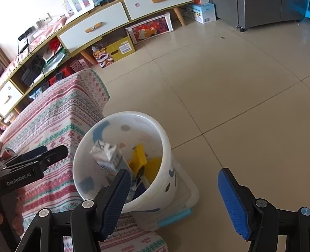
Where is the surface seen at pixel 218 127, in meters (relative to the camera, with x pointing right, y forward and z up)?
(0.232, 0.569, -0.006)

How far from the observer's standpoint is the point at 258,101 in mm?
571

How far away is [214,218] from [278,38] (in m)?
1.136

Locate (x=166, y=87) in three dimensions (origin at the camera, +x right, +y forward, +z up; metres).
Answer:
(0.053, 0.766, 0.183)

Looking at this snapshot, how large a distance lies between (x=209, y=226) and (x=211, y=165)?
198 millimetres

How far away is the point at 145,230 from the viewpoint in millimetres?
350

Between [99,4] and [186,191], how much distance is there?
1241mm

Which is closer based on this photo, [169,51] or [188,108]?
[188,108]

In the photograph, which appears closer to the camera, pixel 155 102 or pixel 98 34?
pixel 155 102

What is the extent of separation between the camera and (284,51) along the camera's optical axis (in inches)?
26.75

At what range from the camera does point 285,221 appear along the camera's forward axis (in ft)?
0.172

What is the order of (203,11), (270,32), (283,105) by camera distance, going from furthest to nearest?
(203,11)
(270,32)
(283,105)

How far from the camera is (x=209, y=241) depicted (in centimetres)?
37.8

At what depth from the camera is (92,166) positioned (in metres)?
0.318

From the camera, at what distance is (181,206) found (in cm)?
35.0

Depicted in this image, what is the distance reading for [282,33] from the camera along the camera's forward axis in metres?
0.778

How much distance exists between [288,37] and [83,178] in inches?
53.61
